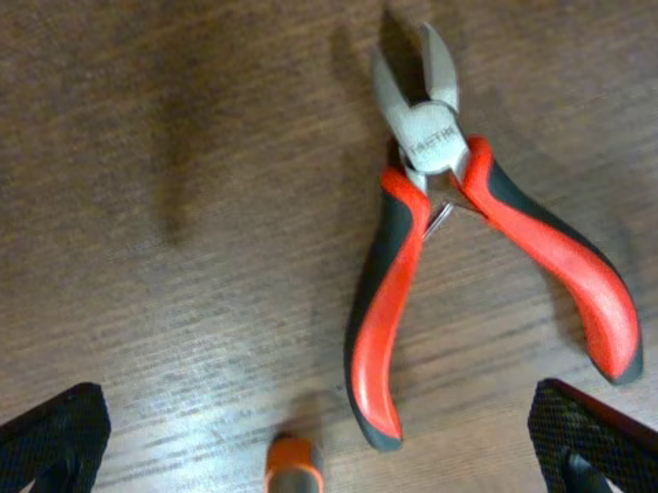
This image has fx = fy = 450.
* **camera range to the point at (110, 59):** 0.098 metres
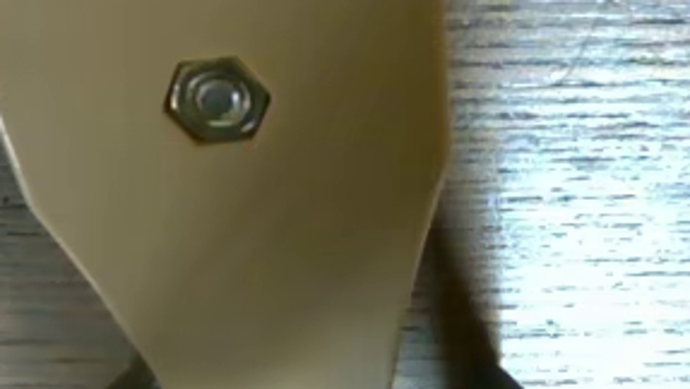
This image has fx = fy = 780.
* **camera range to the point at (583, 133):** 0.078 metres
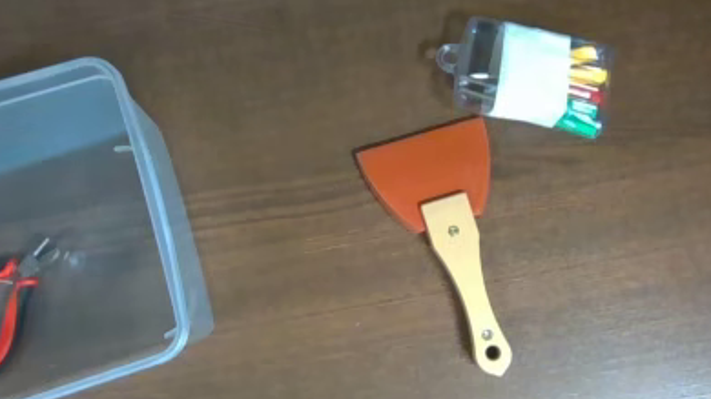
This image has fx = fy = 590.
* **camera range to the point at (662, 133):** 0.440 metres
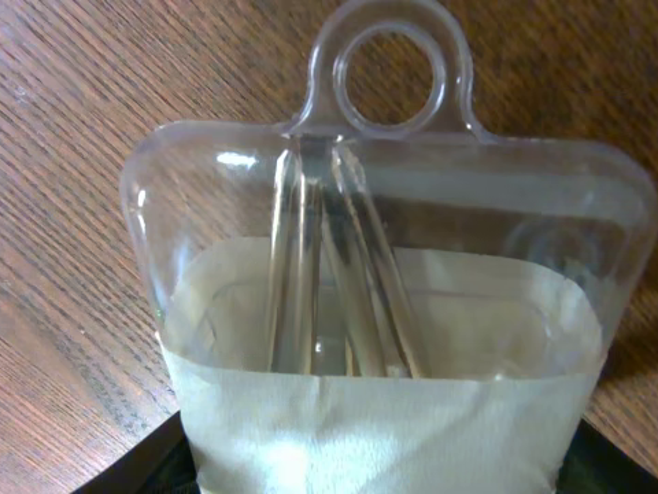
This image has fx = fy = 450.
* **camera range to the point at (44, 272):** 0.113 metres
